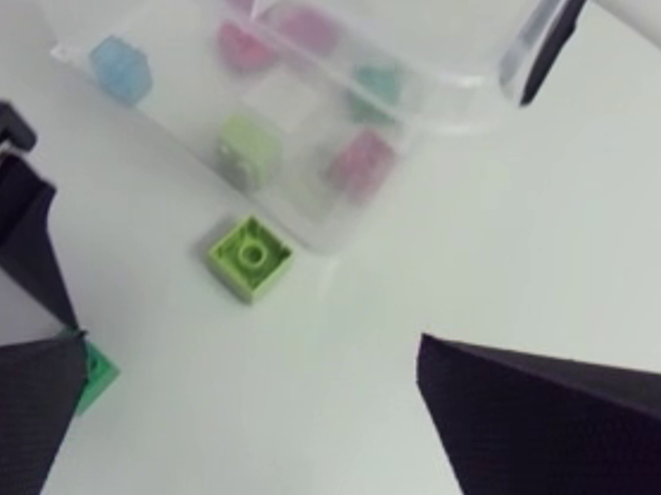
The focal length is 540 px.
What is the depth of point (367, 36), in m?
0.13
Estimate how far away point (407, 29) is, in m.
0.32
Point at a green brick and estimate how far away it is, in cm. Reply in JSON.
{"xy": [246, 141], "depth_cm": 25.4}
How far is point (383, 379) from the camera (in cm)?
26.5
